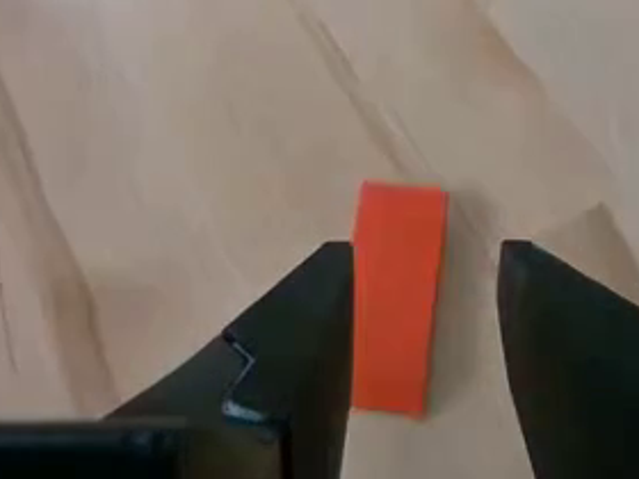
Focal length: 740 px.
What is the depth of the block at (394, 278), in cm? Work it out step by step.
Real size ≈ 5.0 cm
Opposite edges: (382, 411), (404, 186)
Apparent size = √((404 - 382)² + (411 - 186)²) = 226 px
Depth = focal length × real size / apparent size = 740 × 5.0 / 226 = 16.4 cm
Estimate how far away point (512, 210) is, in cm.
17.8
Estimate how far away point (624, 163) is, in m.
0.181
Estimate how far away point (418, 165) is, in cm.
18.6
